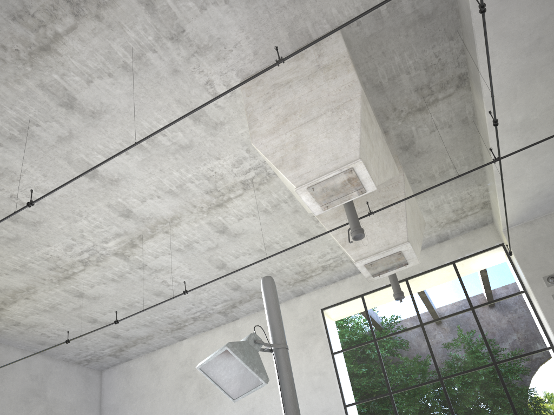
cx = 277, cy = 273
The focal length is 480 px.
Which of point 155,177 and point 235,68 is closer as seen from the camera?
point 235,68

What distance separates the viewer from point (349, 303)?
2935 cm

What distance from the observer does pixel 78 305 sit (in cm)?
1449

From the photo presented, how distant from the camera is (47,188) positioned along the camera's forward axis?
10.1m

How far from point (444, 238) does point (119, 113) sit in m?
10.3

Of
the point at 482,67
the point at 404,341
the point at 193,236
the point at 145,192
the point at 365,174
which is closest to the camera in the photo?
the point at 365,174

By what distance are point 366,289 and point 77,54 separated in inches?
423

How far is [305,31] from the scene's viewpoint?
7927 mm

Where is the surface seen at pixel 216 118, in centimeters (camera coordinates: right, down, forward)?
(-118, -301, 919)

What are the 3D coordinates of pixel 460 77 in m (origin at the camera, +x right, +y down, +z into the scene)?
(3.59, -3.86, 9.32)

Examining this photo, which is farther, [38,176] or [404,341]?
[404,341]

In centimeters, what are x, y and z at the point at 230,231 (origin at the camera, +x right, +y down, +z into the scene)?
(-123, -112, 1249)

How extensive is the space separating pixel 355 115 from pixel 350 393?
2022 cm

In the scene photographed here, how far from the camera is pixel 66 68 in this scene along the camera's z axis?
25.5 feet

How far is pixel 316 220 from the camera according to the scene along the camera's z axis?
12.7 meters

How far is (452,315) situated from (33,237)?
11420mm

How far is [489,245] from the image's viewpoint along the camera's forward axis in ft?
46.6

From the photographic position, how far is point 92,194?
34.2 ft

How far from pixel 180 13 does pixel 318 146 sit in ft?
9.80

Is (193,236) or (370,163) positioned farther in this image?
(193,236)

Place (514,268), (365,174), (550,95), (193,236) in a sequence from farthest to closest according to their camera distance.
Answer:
1. (514,268)
2. (193,236)
3. (550,95)
4. (365,174)

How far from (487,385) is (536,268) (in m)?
15.1

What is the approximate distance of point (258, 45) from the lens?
8.02 metres
